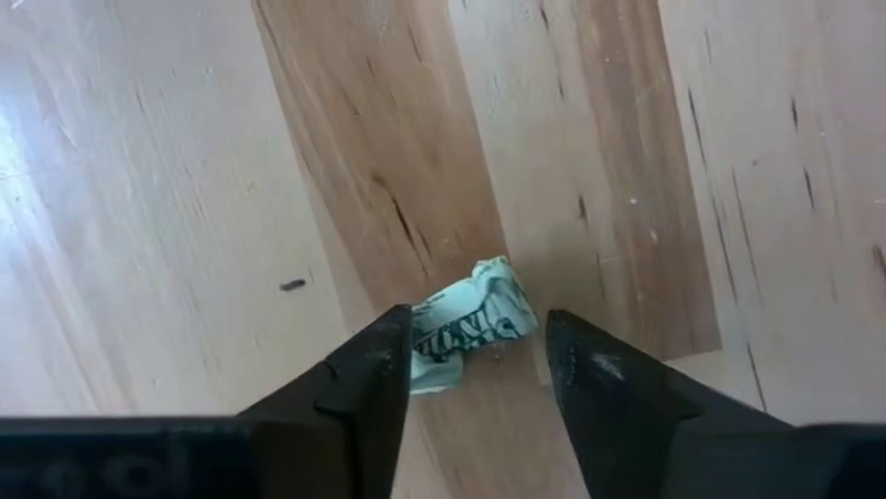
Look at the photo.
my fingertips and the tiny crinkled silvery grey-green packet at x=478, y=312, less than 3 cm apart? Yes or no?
Yes
